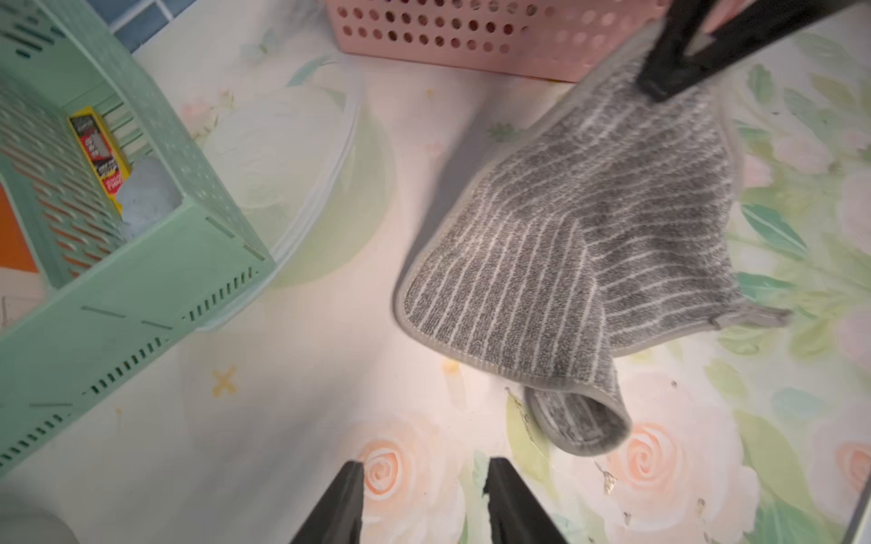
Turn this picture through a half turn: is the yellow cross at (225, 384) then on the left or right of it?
right

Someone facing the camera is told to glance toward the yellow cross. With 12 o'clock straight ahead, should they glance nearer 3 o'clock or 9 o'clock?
3 o'clock

